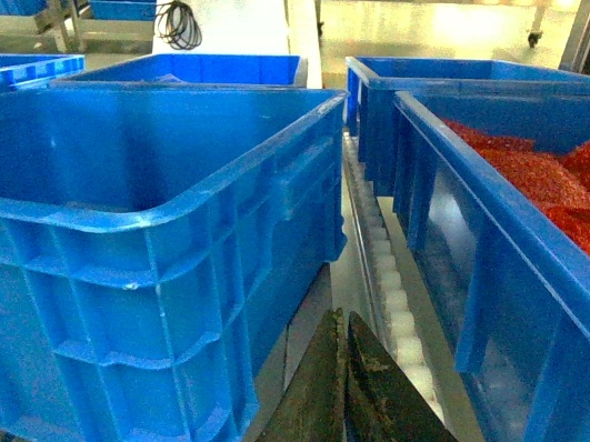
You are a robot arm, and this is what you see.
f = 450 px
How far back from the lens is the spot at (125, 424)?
0.228 m.
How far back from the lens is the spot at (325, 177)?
0.379 m.
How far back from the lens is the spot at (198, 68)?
1.001 m.
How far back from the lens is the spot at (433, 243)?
0.435 m.
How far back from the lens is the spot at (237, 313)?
0.240 m.
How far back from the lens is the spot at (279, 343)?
0.365 m.
